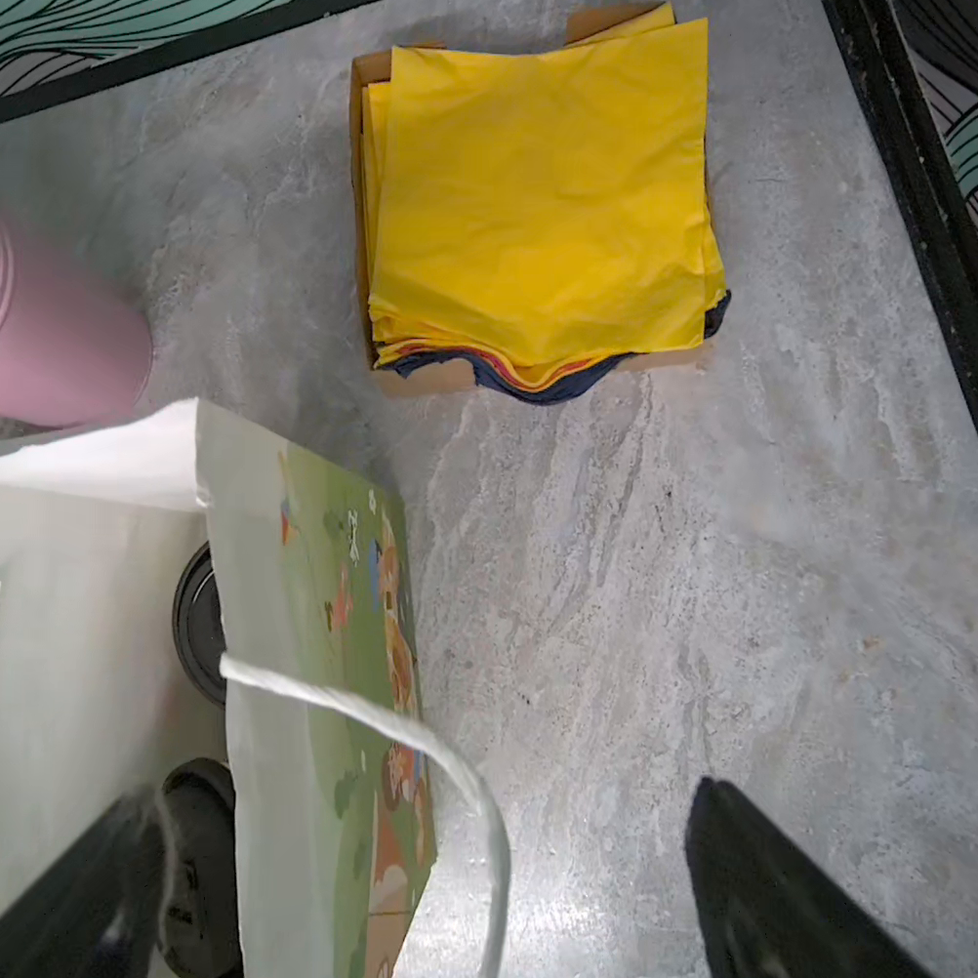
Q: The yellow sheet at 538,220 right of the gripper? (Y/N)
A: Y.
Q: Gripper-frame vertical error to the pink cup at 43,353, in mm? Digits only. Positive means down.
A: 42
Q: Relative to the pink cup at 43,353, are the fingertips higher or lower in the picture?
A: Lower.
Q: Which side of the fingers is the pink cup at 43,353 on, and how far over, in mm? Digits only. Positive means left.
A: 219
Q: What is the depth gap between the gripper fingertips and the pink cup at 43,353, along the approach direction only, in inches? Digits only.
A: 12.1
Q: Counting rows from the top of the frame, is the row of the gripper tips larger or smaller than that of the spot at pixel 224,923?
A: Smaller.
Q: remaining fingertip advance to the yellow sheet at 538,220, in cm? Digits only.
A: 36.7
